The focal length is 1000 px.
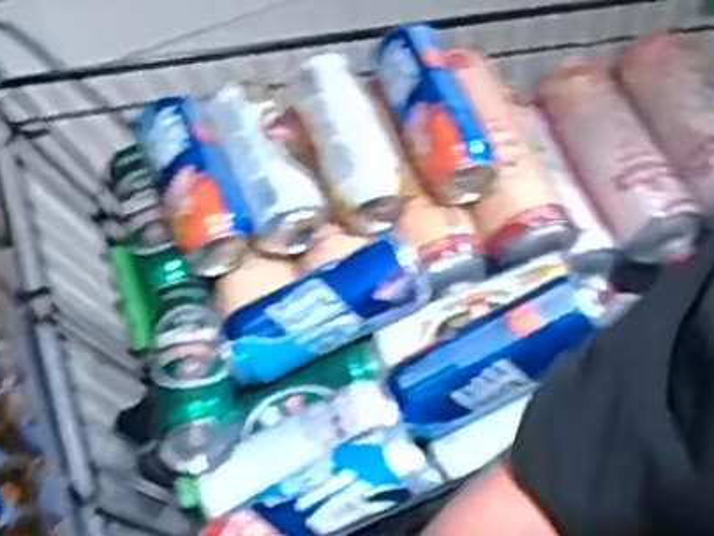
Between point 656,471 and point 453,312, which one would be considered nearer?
point 656,471

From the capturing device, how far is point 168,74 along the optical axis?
88.9cm

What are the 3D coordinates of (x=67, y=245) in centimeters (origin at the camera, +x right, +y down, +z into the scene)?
(-23.3, -1.8, 79.1)

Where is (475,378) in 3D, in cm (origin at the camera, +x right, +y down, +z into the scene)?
(8.6, 8.0, 73.1)

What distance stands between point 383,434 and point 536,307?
0.146 m

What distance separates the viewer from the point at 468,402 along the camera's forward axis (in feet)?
2.414

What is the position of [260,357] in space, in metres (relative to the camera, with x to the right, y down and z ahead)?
(-0.077, 0.071, 0.788)

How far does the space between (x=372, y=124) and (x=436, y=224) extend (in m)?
0.106

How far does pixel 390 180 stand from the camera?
33.59 inches

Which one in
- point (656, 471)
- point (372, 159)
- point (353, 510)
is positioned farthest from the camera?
point (372, 159)

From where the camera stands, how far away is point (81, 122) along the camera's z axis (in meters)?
0.925

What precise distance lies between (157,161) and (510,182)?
1.028 ft

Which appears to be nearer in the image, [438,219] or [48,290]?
[48,290]

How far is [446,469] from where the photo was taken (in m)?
0.774

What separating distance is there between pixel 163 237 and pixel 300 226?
12.7 cm

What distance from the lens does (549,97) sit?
1.024m

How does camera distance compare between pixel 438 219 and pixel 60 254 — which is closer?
pixel 60 254

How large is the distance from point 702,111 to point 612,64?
0.365 feet

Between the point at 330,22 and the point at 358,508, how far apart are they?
88.87 inches

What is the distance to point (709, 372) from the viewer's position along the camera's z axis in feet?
0.760

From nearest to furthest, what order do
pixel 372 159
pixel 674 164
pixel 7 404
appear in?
pixel 372 159 < pixel 674 164 < pixel 7 404

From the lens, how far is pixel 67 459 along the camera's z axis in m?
1.296

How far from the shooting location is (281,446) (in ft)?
2.482
